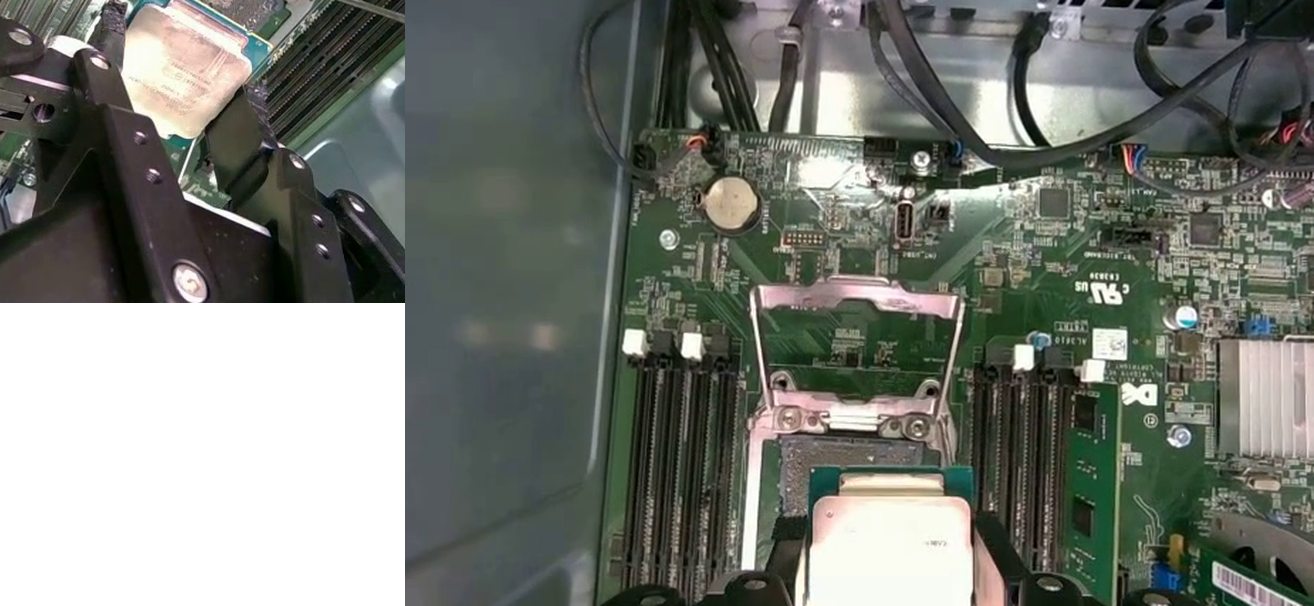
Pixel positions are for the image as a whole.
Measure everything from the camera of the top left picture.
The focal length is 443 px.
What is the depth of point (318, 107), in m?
0.218
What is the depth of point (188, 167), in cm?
24.8
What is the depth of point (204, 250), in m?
0.069
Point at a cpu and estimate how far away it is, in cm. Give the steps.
Location: (184, 67)
Opposite edges: (126, 34), (230, 98)
Apparent size = √((230 - 126)² + (98 - 34)²) = 122 px
True size ≈ 4.2 cm
Depth = focal length × true size / apparent size = 443 × 4.2 / 122 = 15.3 cm
